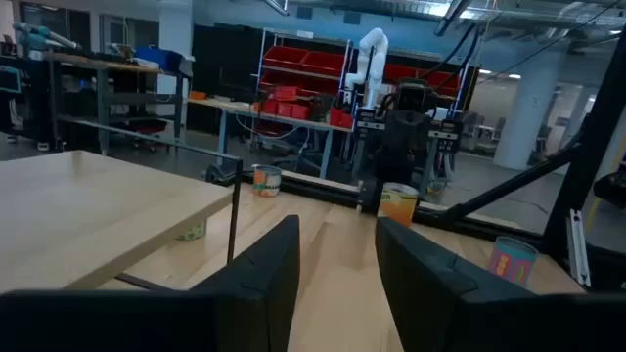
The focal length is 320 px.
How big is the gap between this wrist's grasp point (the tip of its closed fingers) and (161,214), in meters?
0.172

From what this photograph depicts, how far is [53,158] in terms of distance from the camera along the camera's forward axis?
0.299 m

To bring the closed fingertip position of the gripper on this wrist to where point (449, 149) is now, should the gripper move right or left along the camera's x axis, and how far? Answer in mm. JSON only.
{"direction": "right", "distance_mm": 226}

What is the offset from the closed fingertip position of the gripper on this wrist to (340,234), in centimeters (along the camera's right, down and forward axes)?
(3.9, 8.5, 48.9)

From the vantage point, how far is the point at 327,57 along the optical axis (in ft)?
11.774

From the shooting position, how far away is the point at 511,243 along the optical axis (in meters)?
0.547

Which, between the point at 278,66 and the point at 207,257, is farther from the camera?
the point at 278,66

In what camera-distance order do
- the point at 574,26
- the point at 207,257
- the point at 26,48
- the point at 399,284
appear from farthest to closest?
the point at 574,26 > the point at 26,48 > the point at 207,257 > the point at 399,284

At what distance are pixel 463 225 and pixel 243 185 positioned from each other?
1.712 ft

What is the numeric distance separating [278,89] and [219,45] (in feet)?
4.035

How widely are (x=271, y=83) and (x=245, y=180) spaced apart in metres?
3.172

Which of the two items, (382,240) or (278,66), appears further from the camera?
(278,66)

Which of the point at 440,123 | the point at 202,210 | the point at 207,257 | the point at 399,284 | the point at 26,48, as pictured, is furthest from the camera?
the point at 26,48

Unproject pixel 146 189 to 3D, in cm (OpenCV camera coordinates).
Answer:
(-14.5, 0.9, 27.2)

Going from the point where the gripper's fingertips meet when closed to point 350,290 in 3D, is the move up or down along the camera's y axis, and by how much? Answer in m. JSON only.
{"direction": "down", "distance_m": 0.133}

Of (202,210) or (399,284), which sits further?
(202,210)

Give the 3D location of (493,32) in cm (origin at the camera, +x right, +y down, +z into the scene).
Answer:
(219.7, -180.2, 385.9)

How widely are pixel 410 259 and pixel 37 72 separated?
433.3cm

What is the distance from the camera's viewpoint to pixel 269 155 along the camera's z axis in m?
4.081

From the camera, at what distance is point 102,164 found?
307 mm

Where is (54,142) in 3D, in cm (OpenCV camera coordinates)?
(-280.1, -39.6, 336.5)

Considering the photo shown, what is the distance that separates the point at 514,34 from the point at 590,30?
0.779m

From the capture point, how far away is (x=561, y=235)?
660 mm

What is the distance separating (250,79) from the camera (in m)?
4.033

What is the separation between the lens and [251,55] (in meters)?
3.991

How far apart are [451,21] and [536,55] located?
109.5 cm

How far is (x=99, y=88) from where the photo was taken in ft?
10.527
